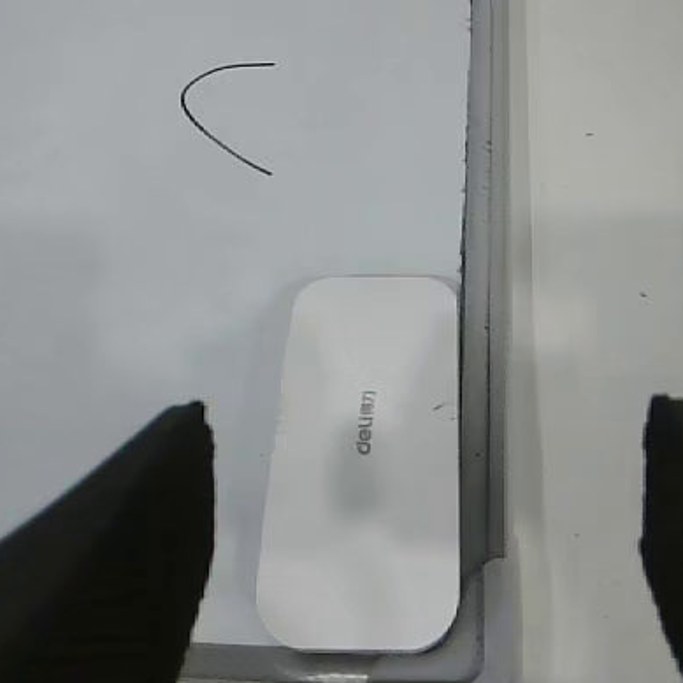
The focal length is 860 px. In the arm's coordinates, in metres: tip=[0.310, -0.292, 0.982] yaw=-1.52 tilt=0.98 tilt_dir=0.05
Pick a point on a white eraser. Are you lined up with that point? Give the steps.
White eraser: pixel (362, 460)
Where the gripper would land, going straight down: (417, 637)
Gap right in the picture ~ -0.017 m
Gap up in the picture ~ 0.052 m
Picture right, in the arm's axes = (cos(yaw), sin(yaw)) = (cos(-1.52), sin(-1.52)) = (0.051, -0.999)
Picture up, in the arm's axes = (-sin(yaw), cos(yaw)) = (0.999, 0.051)
Move = gap right * picture right + gap up * picture up = -0.017 * (0.051, -0.999) + 0.052 * (0.999, 0.051) = (0.051, 0.020) m
New position = tip + move = (0.310, -0.292) + (0.051, 0.020) = (0.361, -0.272) m
Distance to move = sqrt(0.051**2 + 0.020**2) = 0.055 m
Lined up (within 0.02 m)? 0.055 >= 0.02, so no
